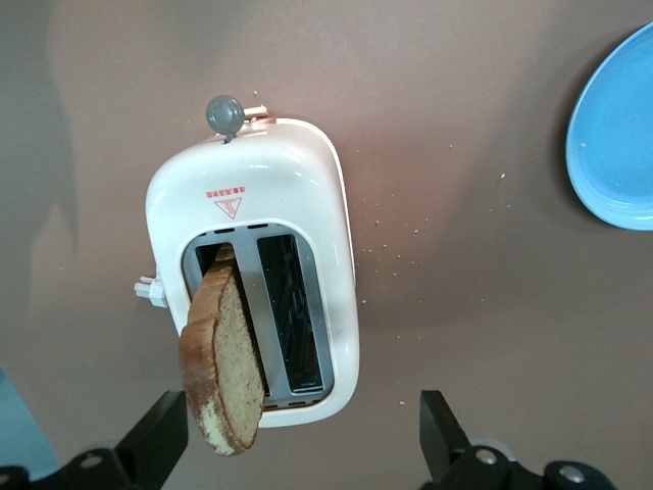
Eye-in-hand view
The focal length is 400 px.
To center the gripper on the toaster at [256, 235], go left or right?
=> Left, that's it.
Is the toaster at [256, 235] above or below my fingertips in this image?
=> The toaster at [256, 235] appears above the fingertips in the image.
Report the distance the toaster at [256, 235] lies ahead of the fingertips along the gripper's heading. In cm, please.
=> Approximately 10 cm.
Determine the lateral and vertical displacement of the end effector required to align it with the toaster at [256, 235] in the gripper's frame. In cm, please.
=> It's 4 cm to the left and 6 cm up.
